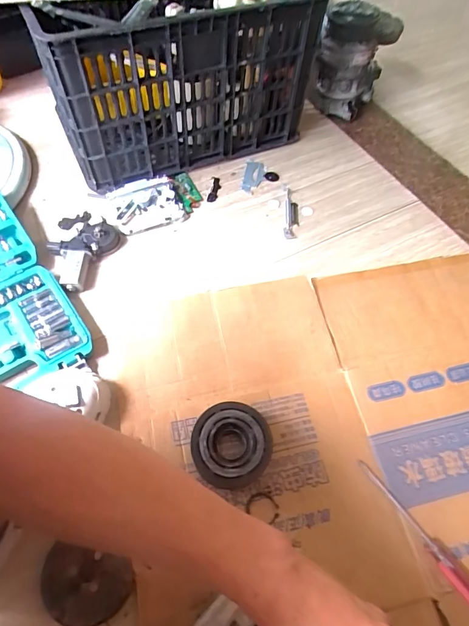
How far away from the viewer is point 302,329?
60.6 cm

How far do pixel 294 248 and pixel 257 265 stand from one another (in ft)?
0.27

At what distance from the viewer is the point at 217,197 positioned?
76.9 centimetres

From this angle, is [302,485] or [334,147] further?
[334,147]

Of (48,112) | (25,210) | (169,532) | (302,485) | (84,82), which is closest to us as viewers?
(169,532)

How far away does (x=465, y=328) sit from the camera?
628 mm

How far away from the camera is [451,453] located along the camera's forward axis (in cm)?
52.8

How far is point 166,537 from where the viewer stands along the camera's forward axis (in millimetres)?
263

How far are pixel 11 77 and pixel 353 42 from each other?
794 millimetres

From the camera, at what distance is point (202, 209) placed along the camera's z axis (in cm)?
75.3

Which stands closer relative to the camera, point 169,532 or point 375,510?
point 169,532

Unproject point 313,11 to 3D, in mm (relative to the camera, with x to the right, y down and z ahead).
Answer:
(130, -497, 652)

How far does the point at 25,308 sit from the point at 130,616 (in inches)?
16.86

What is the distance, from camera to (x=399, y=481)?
512 millimetres

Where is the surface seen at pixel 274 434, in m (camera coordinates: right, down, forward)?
(0.054, 0.164, 0.533)

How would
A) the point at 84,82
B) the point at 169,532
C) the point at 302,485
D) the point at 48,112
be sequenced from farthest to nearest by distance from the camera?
the point at 48,112, the point at 84,82, the point at 302,485, the point at 169,532

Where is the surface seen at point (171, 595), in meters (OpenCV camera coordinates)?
(-0.069, 0.309, 0.432)

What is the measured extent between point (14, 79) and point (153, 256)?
0.65 metres

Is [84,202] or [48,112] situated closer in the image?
[84,202]

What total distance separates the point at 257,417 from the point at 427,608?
27.8cm

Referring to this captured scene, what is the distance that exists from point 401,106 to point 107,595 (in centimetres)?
113.5

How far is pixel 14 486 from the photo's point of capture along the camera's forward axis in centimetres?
24.0

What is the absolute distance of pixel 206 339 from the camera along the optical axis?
58.6 centimetres
